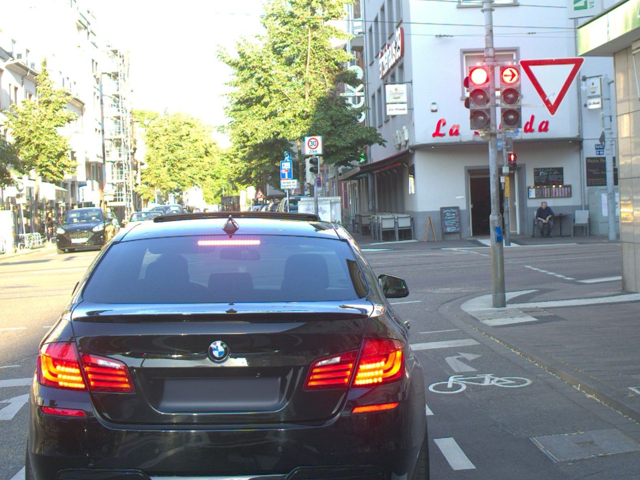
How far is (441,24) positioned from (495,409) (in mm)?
37794

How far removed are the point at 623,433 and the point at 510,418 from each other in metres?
1.02

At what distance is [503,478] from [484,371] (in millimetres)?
4308

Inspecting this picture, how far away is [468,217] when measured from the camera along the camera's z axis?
153ft

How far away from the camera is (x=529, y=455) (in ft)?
27.2

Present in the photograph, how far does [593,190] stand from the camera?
47.2 m

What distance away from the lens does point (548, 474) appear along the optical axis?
774 centimetres

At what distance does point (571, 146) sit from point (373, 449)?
4233cm

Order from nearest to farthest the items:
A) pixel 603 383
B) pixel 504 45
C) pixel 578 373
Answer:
1. pixel 603 383
2. pixel 578 373
3. pixel 504 45

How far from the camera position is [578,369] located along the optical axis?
11.4 m

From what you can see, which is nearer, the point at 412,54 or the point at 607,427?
the point at 607,427

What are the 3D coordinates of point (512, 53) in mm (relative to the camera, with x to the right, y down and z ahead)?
(6528, -6283, 47230)

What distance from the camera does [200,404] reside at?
5.71m

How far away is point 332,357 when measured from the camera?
18.7 feet

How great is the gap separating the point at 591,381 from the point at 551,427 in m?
1.59

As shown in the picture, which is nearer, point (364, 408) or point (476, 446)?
point (364, 408)

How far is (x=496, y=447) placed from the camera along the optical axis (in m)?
8.64

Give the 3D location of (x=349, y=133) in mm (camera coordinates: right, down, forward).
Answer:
(1063, -3802, 49825)

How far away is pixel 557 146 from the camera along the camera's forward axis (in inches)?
1849

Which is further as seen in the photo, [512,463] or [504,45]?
[504,45]

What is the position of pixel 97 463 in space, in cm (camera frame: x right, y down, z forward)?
(-91, 91, 570)

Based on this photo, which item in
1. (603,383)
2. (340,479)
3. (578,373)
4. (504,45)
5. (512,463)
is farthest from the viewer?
(504,45)

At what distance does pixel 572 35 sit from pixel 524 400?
3802 centimetres
